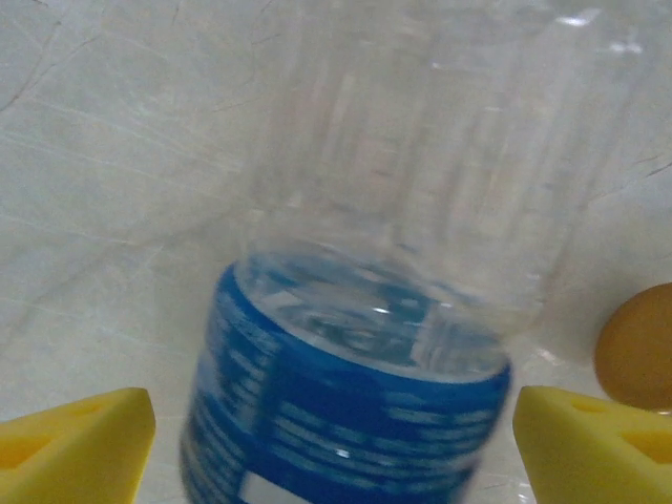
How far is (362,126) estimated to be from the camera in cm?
11.3

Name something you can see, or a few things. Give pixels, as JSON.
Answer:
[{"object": "blue label", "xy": [347, 399]}]

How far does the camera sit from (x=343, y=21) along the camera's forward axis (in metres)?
0.107

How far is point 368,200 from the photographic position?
0.118 metres

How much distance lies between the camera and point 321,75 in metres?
0.110

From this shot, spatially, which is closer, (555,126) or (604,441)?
(604,441)

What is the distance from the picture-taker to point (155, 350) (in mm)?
123

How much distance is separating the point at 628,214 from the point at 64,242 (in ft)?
0.545

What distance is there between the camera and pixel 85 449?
0.227 feet

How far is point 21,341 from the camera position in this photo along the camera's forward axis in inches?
4.68

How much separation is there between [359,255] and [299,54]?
5.7 centimetres

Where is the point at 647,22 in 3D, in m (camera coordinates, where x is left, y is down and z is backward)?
(-0.088, -0.064, -0.113)

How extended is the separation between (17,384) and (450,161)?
0.471 feet

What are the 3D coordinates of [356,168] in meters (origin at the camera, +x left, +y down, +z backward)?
(-0.007, -0.024, -0.116)

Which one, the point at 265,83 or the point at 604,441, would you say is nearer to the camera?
the point at 604,441

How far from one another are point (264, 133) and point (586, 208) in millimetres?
98

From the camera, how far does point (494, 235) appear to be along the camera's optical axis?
0.123 m
